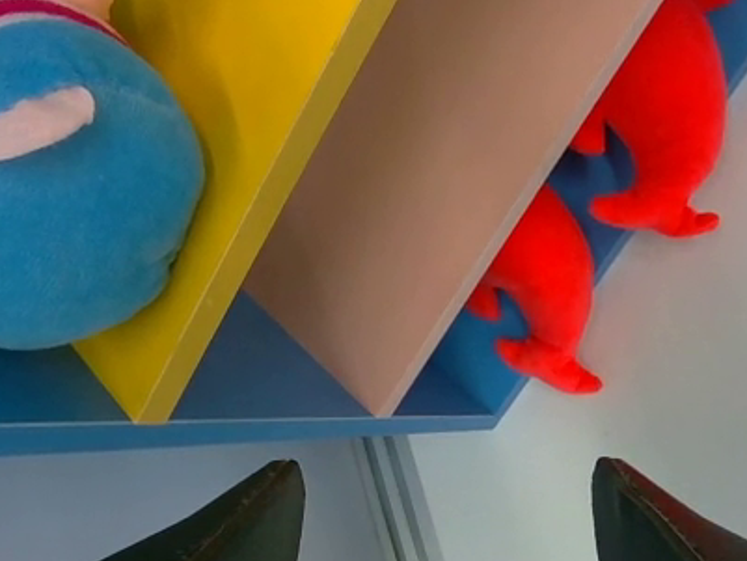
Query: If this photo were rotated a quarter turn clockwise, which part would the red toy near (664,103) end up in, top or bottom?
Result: bottom
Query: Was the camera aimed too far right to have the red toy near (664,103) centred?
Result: no
